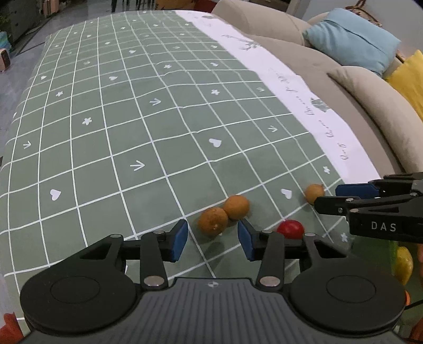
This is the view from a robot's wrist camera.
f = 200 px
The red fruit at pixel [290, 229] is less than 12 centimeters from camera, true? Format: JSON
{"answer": false}
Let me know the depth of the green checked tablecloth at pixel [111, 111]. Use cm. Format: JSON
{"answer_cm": 23.3}
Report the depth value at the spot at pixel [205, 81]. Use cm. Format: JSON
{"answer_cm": 31.1}
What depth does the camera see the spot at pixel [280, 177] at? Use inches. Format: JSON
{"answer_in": 9.4}
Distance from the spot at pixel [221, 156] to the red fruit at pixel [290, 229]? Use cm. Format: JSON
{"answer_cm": 11.5}
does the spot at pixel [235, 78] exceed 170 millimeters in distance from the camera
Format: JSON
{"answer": true}
